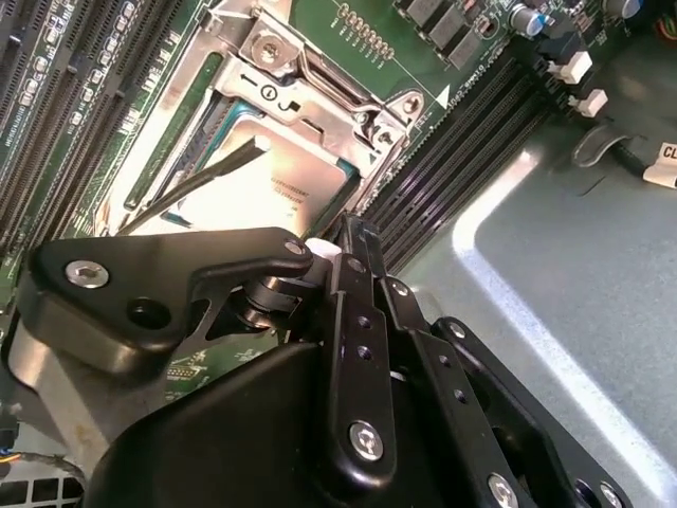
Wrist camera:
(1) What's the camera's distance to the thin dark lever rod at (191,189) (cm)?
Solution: 12.1
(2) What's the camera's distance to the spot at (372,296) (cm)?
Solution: 11.0
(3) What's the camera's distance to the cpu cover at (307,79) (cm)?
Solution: 11.3
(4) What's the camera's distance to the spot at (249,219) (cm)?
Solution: 13.4
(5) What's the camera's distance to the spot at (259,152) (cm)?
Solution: 12.0
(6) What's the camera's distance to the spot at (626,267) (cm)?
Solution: 14.1
